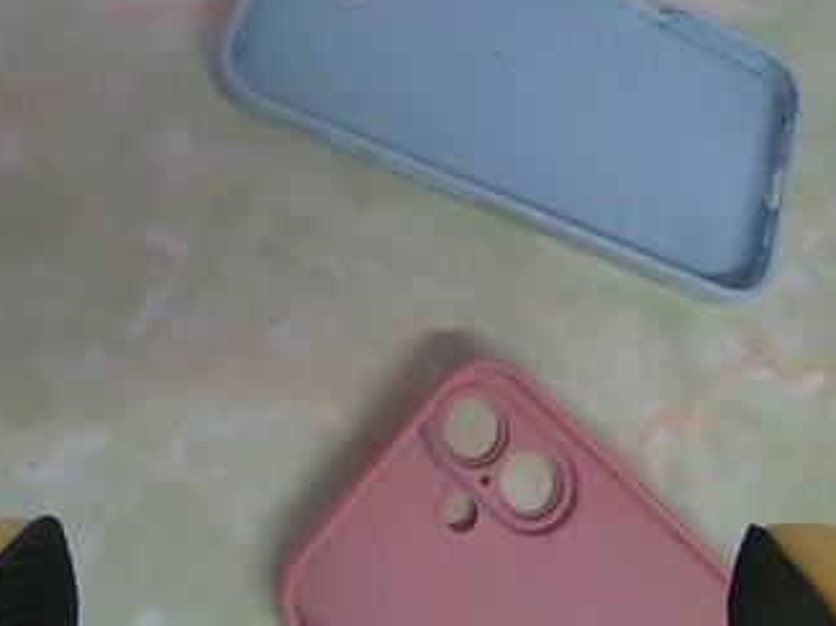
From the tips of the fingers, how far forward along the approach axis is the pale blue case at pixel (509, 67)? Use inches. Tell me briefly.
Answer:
The pale blue case at pixel (509, 67): 6.9 inches.
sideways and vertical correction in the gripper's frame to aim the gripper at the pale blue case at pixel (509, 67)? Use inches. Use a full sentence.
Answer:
It's 1.0 inches to the right and 1.0 inches down in the gripper's frame.
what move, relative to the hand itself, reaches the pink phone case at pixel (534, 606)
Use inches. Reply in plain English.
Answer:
Should be 1.1 inches to the right, 4.6 inches down and 3.2 inches forward.
